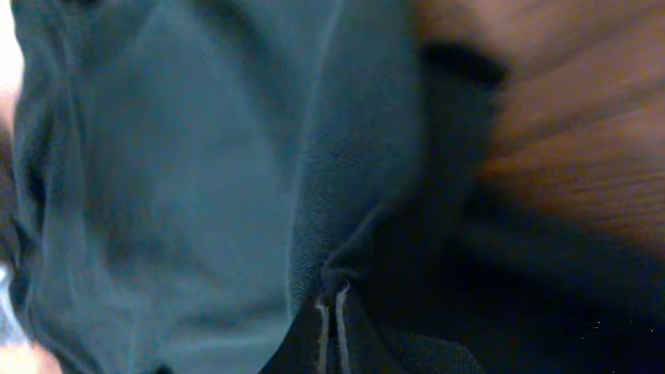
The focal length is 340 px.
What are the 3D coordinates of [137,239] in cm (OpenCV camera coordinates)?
(-16.3, 4.6, 28.6)

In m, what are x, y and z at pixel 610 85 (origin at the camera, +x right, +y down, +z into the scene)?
(0.102, -0.036, 0.121)

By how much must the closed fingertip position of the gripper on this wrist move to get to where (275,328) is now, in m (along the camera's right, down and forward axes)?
(-0.035, 0.059, 0.125)

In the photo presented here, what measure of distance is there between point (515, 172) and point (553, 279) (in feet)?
0.152

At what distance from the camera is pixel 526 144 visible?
0.137 m

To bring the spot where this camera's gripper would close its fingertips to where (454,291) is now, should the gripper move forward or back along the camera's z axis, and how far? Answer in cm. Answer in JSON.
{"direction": "forward", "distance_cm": 6.1}

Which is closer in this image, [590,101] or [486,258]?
[590,101]

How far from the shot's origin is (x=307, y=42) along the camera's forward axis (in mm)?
174

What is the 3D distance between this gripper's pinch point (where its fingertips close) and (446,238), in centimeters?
8.1

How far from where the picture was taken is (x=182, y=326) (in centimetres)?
26.7

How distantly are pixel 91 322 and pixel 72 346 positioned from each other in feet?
0.178

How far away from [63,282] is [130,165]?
0.585 ft

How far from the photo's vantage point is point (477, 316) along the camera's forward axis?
152 mm

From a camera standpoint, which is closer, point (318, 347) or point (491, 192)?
point (318, 347)

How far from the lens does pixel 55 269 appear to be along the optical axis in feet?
1.163

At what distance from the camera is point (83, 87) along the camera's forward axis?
0.291 m

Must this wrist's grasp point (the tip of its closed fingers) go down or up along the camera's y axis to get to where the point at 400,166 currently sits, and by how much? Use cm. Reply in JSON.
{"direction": "up", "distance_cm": 4.3}

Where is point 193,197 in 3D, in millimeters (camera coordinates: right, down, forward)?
(-97, 9, 240)

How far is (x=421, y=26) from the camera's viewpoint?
149 millimetres

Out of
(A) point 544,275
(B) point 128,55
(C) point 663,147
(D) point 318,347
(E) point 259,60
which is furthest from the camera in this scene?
(B) point 128,55

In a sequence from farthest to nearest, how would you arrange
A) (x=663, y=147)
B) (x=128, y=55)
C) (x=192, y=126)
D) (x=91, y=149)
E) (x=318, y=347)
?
(x=91, y=149) > (x=128, y=55) > (x=192, y=126) > (x=663, y=147) > (x=318, y=347)

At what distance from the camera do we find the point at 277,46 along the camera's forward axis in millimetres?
187

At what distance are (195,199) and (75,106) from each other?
6.61 inches

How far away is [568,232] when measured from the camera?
133 mm

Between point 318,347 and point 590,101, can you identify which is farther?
point 590,101

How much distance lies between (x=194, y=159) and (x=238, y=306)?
0.352 feet

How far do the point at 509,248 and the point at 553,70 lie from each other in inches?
2.90
